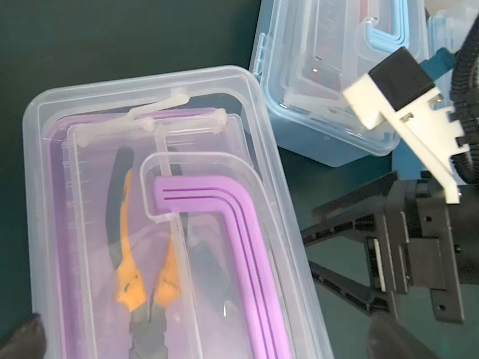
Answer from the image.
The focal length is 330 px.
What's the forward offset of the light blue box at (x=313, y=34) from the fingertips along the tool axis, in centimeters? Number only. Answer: 24.2
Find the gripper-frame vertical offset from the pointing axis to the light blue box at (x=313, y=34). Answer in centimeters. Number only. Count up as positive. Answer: 4.4
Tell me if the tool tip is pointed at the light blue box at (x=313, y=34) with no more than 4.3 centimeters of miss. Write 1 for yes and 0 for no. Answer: 0
